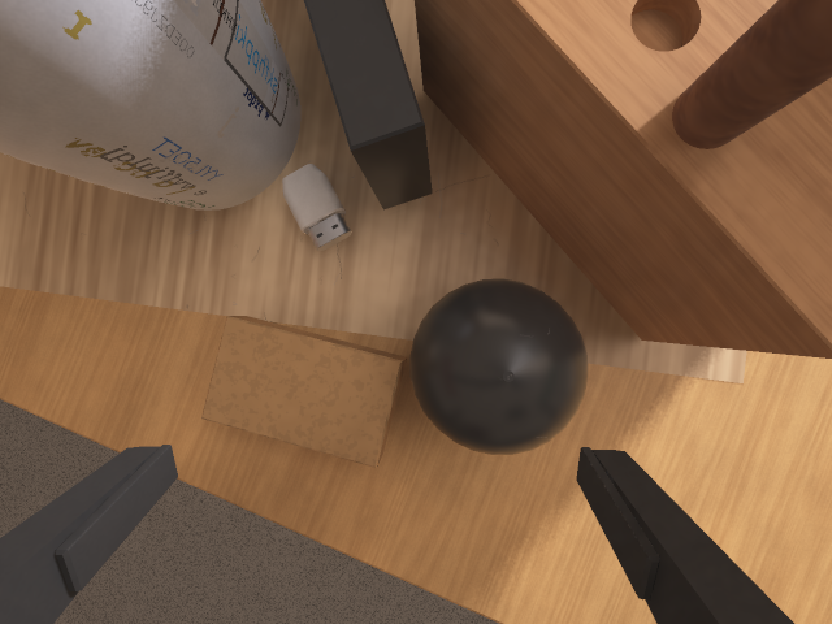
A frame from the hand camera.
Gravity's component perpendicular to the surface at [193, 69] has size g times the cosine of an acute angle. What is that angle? About 88°
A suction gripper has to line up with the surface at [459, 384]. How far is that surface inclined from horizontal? About 26°
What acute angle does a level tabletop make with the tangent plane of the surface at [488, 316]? About 36°
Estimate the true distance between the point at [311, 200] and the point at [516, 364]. About 4 inches
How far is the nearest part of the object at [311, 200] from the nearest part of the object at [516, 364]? About 2 inches
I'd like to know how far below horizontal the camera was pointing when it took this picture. About 85°
